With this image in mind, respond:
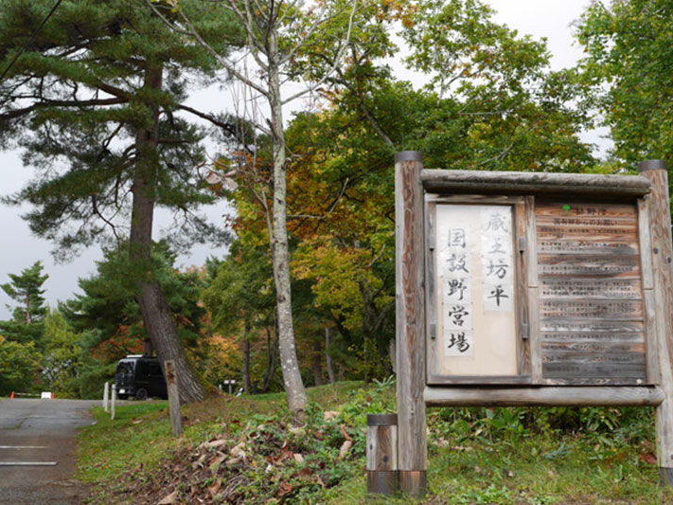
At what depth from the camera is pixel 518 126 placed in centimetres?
1797

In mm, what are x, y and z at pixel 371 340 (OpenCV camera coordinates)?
(1066, 2683, 20069)

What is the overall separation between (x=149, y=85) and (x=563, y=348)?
12.9 metres

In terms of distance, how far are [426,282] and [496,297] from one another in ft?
1.84

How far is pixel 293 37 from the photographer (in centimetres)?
1587

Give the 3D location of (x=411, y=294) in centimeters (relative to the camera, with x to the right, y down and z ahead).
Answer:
(56, 31, 490)

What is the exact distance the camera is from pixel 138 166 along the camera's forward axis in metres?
15.1

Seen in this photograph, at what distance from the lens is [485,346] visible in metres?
4.95

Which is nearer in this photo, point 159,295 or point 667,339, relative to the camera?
point 667,339

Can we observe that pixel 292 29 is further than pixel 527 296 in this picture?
Yes

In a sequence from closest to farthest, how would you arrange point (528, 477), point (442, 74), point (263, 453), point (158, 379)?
1. point (528, 477)
2. point (263, 453)
3. point (442, 74)
4. point (158, 379)

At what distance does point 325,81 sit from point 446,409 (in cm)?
1068

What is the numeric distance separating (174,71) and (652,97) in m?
11.1

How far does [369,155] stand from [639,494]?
41.3 feet

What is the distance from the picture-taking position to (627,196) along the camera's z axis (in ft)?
17.3

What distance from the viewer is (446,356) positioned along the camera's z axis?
490 cm

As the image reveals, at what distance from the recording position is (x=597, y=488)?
15.6 feet

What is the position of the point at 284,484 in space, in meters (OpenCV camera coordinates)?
(-0.44, 1.98, 5.61)

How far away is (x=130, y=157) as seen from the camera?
15679 millimetres

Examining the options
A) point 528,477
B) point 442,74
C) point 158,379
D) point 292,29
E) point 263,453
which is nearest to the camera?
point 528,477

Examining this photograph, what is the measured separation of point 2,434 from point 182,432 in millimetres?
5522

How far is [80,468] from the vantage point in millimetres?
10273

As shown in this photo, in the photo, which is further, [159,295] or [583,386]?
[159,295]
